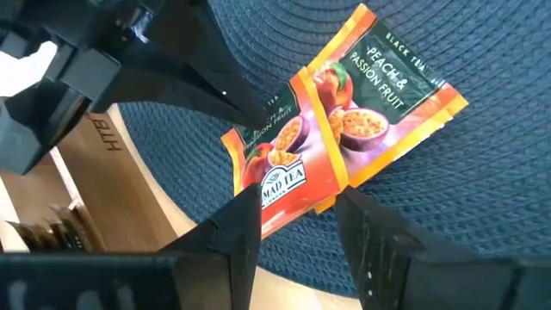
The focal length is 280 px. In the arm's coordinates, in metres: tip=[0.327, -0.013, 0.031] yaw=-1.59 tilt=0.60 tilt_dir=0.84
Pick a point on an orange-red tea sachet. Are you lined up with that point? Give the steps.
Orange-red tea sachet: pixel (280, 159)
Where the gripper would land, going straight down: (314, 197)
Gap right in the image: about -0.022 m
Gap up in the image: about 0.017 m
Image right, in the arm's axes = (cos(yaw), sin(yaw)) = (cos(-1.59), sin(-1.59)) = (-0.019, -1.000)
Image up, in the arm's axes = (-sin(yaw), cos(yaw)) = (1.000, -0.019)
Move = gap right * image right + gap up * image up = -0.022 * (-0.019, -1.000) + 0.017 * (1.000, -0.019) = (0.017, 0.022) m
New position = tip + move = (0.327, -0.013) + (0.017, 0.022) = (0.344, 0.009) m
Distance to move = sqrt(0.017^2 + 0.022^2) = 0.028 m
Lined up (within 0.02 m)? 0.028 >= 0.02, so no
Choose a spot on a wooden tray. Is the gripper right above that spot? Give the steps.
Wooden tray: pixel (74, 186)
Where the gripper would land, going straight down: (314, 197)
Gap right in the image: about -0.142 m
Gap up in the image: about 0.001 m
Image right, in the arm's axes = (cos(yaw), sin(yaw)) = (cos(-1.59), sin(-1.59)) = (-0.019, -1.000)
Image up, in the arm's axes = (-sin(yaw), cos(yaw)) = (1.000, -0.019)
Move = gap right * image right + gap up * image up = -0.142 * (-0.019, -1.000) + 0.001 * (1.000, -0.019) = (0.004, 0.142) m
New position = tip + move = (0.327, -0.013) + (0.004, 0.142) = (0.331, 0.129) m
Distance to move = sqrt(0.004^2 + 0.142^2) = 0.142 m
Lined up (within 0.02 m)? 0.142 >= 0.02, so no
